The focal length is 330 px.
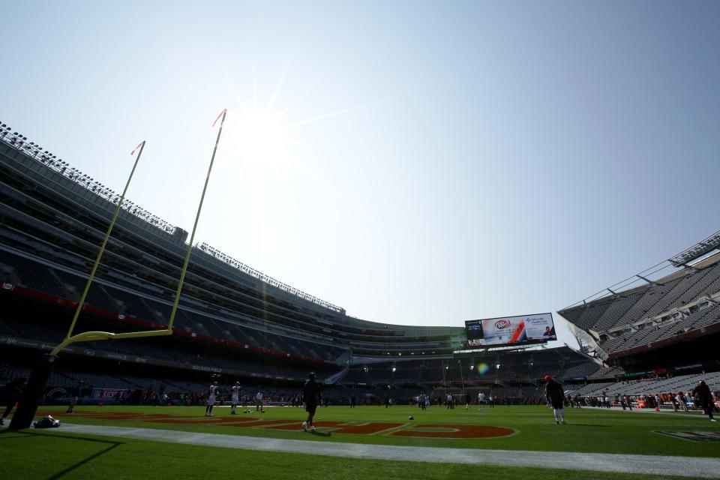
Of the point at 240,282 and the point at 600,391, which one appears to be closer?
the point at 600,391

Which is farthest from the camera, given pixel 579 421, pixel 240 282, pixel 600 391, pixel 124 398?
pixel 240 282

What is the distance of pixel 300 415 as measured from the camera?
19516 mm

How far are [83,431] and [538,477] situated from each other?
9960 millimetres

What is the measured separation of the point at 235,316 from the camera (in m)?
57.1

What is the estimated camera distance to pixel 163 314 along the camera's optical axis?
42406 mm

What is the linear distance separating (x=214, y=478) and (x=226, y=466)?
786 mm

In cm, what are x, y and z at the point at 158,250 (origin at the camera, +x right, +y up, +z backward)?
(-2798, -151, -4609)

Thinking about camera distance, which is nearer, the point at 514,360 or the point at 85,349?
the point at 85,349

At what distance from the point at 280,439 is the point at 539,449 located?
5365 millimetres

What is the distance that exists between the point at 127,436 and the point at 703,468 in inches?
400

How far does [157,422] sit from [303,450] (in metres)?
8.14

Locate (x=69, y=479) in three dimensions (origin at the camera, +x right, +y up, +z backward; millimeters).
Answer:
(-3396, -2800, -3877)

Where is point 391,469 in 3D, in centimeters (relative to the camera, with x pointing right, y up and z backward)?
(43, -306, -443)

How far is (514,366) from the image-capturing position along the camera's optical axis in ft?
200

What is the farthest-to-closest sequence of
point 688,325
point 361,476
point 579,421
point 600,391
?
point 600,391 > point 688,325 > point 579,421 > point 361,476

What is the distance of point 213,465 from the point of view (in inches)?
185

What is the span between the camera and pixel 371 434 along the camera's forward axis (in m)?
8.56

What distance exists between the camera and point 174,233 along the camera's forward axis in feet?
165

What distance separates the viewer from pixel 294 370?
57.4 meters

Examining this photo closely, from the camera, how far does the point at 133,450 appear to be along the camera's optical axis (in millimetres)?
5746

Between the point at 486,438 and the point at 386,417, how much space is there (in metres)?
10.9

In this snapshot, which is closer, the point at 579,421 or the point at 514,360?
the point at 579,421
